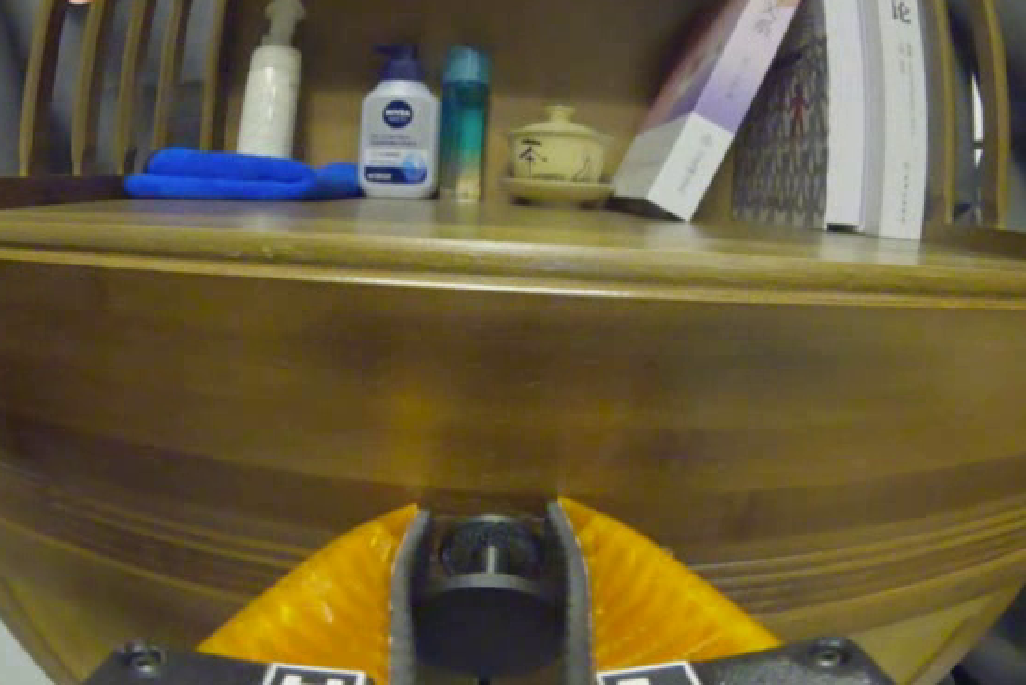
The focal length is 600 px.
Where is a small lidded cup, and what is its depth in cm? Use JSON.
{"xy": [559, 147], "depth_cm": 40.6}
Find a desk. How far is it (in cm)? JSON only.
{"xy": [500, 245], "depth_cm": 14.2}
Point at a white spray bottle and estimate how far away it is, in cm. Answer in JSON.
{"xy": [271, 84], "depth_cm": 43.2}
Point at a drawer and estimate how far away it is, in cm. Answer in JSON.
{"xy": [500, 414], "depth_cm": 14.0}
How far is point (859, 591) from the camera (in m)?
0.151
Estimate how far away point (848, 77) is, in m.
0.317
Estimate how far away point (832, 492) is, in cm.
14.4
